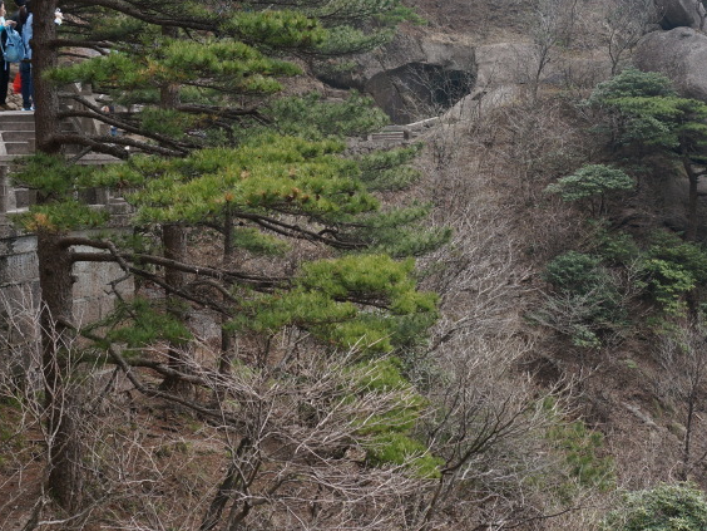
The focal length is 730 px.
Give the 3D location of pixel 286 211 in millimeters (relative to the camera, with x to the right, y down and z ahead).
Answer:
(-511, -428, 5755)

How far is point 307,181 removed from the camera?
5.41 meters

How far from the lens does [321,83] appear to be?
1098 inches

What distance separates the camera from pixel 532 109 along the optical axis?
2460cm

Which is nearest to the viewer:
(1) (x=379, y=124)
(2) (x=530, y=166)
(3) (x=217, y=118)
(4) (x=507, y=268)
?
(3) (x=217, y=118)

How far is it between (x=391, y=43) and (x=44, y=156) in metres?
23.9

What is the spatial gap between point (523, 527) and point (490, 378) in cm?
318

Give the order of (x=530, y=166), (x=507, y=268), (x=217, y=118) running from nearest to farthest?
(x=217, y=118)
(x=507, y=268)
(x=530, y=166)

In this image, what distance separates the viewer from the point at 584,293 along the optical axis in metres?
19.6

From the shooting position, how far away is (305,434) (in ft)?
20.3

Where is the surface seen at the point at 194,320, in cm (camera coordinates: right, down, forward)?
(-232, 79, 1125)

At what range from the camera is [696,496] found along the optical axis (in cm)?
1027

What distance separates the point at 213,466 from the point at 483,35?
27.1 metres

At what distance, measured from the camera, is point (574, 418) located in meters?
17.6

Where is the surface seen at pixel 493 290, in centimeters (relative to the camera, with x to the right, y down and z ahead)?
(307, 54, 1587)

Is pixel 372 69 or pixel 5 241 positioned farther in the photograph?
pixel 372 69

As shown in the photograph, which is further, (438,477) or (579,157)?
(579,157)

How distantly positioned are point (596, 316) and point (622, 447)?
370cm

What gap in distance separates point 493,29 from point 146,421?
90.3 feet

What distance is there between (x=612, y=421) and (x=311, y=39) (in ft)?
47.6

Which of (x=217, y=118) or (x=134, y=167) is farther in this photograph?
(x=217, y=118)

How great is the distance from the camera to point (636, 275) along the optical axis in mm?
20061

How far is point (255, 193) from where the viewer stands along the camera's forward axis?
5.15m
